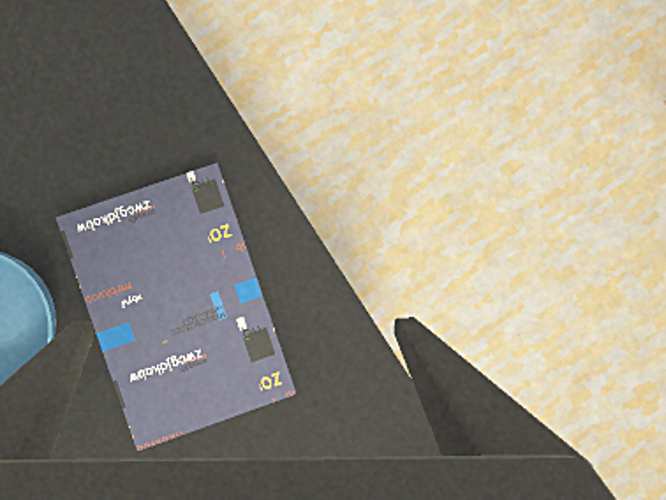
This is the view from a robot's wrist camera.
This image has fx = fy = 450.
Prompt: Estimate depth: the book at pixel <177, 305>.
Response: It's roughly 41.4 cm from the lens.

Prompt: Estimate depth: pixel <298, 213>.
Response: It's roughly 45.1 cm from the lens.

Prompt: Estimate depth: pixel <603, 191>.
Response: It's roughly 138.6 cm from the lens.

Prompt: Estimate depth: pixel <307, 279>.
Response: It's roughly 46.3 cm from the lens.

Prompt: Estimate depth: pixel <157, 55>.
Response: It's roughly 39.3 cm from the lens.

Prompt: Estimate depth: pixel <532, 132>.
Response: It's roughly 131.4 cm from the lens.

